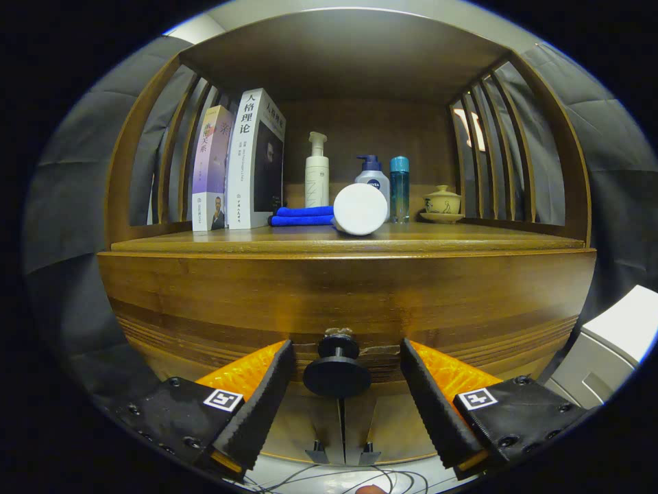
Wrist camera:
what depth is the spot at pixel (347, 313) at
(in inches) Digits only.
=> 5.3
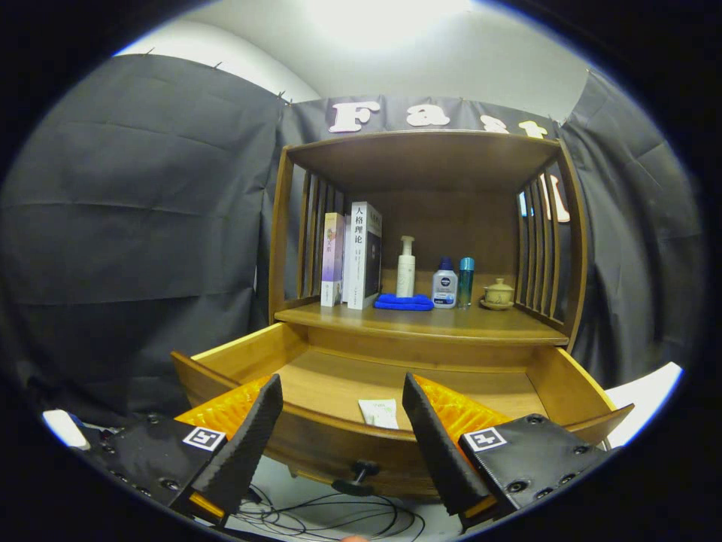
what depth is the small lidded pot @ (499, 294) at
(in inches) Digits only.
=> 21.0
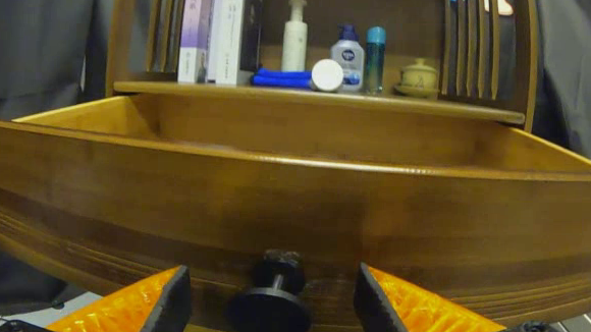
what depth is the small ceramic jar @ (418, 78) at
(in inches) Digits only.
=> 22.6
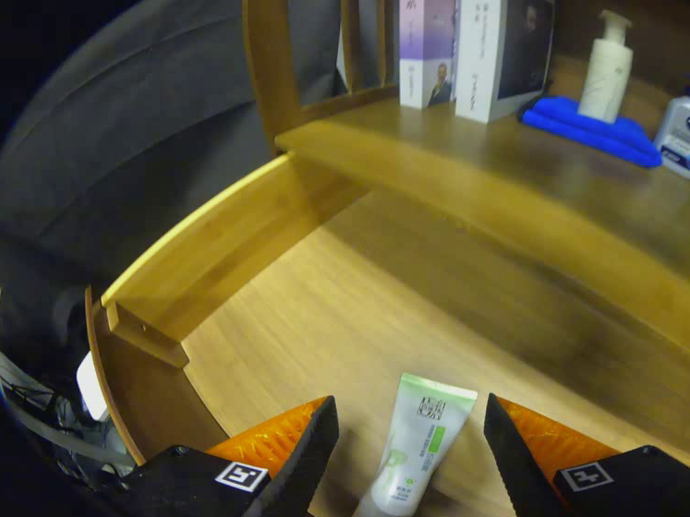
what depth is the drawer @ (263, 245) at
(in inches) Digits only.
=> 10.9
